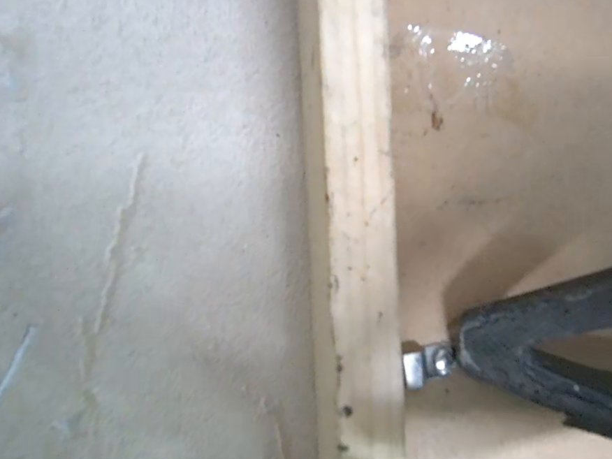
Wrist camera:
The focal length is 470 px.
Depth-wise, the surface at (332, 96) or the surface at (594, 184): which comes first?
surface at (332, 96)
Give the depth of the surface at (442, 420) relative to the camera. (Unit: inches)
4.6
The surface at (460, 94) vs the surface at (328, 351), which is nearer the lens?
surface at (328, 351)
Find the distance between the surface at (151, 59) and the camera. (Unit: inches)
4.3
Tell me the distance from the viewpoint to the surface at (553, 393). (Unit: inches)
4.0
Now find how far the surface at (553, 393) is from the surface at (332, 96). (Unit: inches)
3.2
